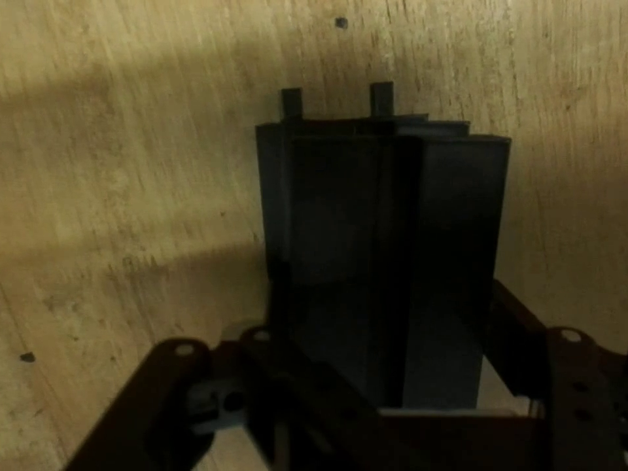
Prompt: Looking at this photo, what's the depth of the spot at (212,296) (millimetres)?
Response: I'd estimate 209 millimetres.

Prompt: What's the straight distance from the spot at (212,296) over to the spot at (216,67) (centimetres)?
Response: They're about 9.5 centimetres apart.

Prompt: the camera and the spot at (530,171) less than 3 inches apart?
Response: no

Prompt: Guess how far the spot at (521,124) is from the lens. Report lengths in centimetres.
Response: Estimated at 19.3 centimetres.

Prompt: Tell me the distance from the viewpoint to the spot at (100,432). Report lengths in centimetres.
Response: Estimated at 8.5 centimetres.

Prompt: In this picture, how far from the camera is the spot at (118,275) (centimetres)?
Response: It's about 20.6 centimetres away.

